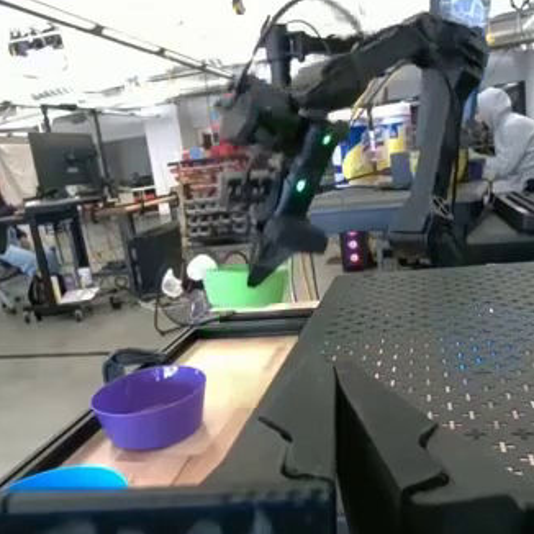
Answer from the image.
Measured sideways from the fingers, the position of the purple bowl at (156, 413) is 13cm left.
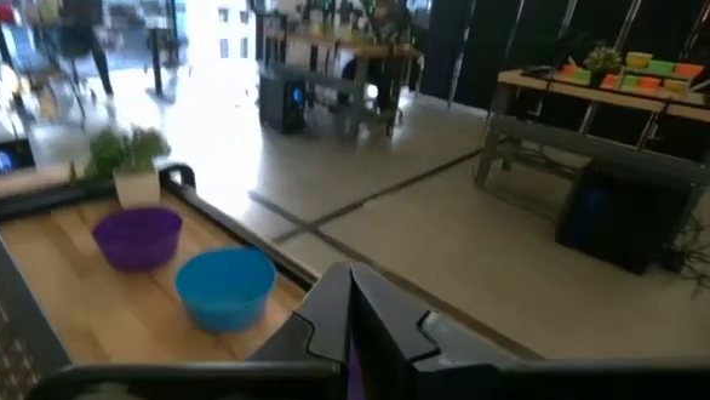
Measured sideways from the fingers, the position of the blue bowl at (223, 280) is 14cm left.
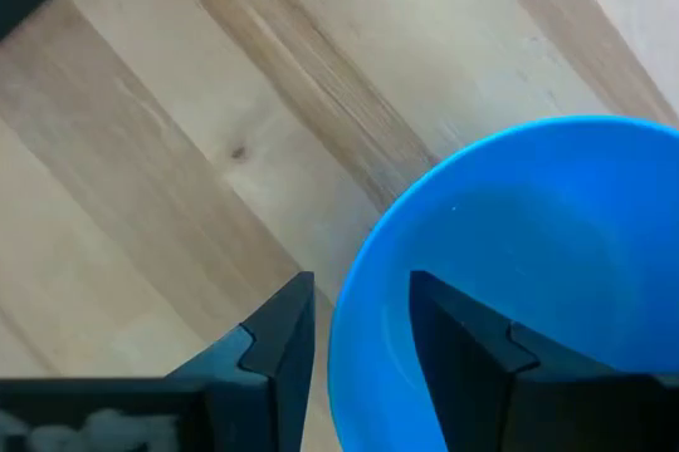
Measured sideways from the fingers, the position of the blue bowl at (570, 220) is 7cm right.
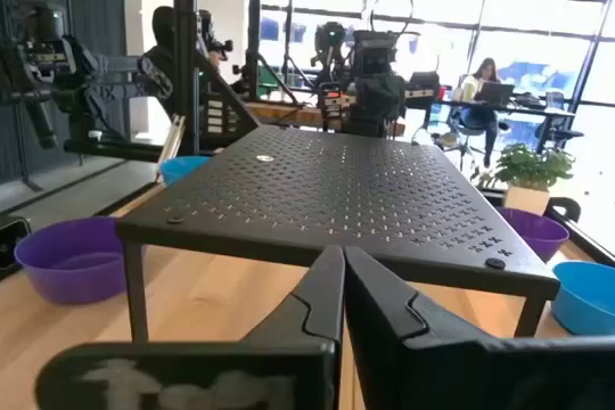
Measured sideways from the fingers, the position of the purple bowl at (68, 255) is 29cm left.
